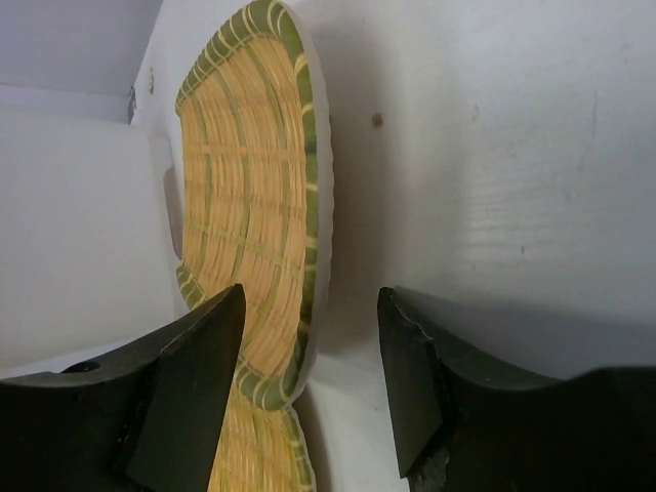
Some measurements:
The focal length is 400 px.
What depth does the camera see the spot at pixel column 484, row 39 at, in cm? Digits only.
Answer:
10.8
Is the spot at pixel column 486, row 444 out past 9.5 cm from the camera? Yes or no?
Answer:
no
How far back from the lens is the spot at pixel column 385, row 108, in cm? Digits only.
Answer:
14.3
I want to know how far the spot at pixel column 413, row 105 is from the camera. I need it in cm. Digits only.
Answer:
13.2
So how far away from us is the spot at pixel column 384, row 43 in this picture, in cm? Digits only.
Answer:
14.1
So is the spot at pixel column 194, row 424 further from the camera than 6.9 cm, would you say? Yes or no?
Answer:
yes
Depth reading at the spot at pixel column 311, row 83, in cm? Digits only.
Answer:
12.0
